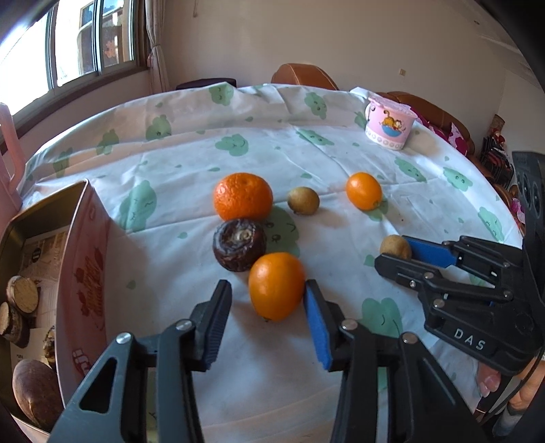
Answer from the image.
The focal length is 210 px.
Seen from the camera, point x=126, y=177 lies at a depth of 203 millimetres.
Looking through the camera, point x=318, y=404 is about 85 millimetres away.
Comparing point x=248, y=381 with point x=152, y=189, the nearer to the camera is point x=248, y=381.
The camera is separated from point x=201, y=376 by 93 millimetres.
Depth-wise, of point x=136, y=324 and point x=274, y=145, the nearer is point x=136, y=324.
